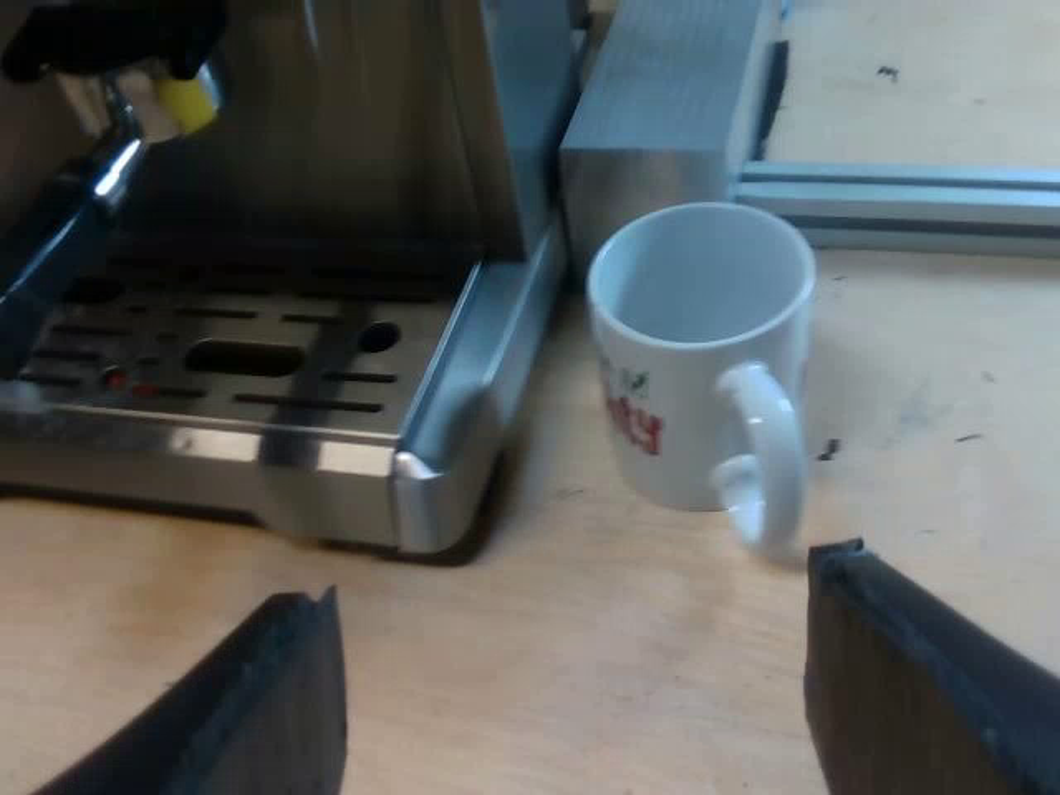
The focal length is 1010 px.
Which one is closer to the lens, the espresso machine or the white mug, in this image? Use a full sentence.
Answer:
Of the espresso machine and the white mug, the lower depth value goes to the white mug.
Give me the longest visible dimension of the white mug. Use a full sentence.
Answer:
Along its longest axis, the white mug measures 12.2 cm.
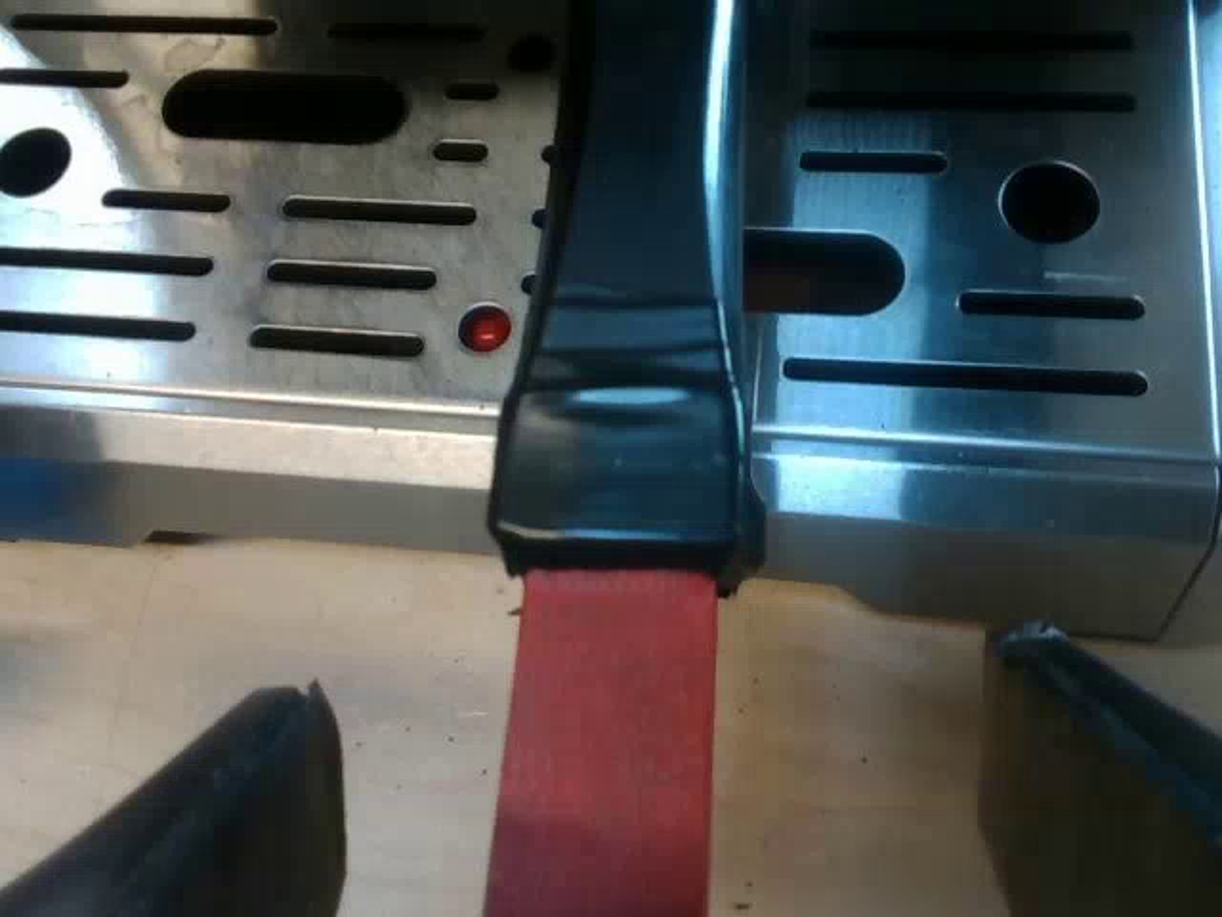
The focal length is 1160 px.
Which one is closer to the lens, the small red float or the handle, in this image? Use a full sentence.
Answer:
Of the small red float and the handle, the lower depth value goes to the handle.
